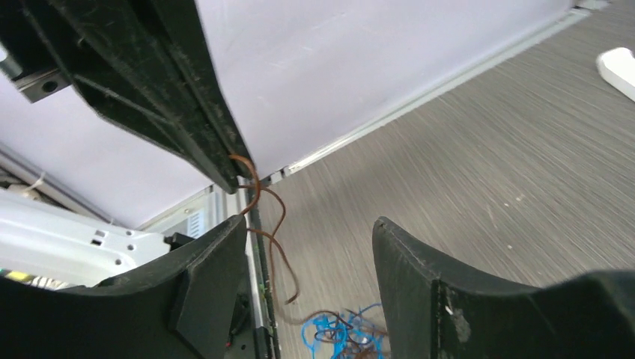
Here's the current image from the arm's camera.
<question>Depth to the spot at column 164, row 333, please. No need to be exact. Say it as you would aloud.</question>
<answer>seven centimetres</answer>
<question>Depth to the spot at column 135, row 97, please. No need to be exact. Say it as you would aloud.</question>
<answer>thirteen centimetres</answer>
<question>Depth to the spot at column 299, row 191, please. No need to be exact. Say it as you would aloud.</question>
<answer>fifty-five centimetres</answer>
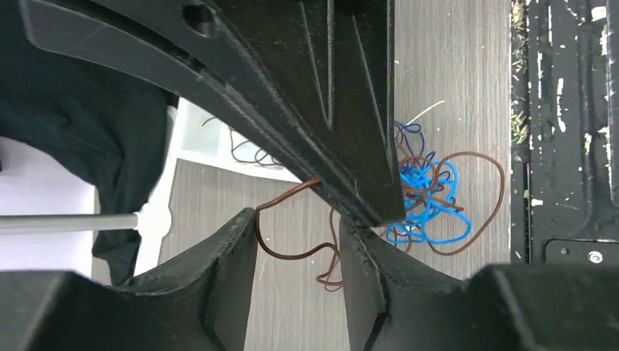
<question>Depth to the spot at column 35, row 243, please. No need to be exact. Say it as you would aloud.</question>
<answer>fifty-nine centimetres</answer>
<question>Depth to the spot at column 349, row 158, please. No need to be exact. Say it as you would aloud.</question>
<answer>ten centimetres</answer>
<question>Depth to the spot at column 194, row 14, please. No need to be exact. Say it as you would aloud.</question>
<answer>eight centimetres</answer>
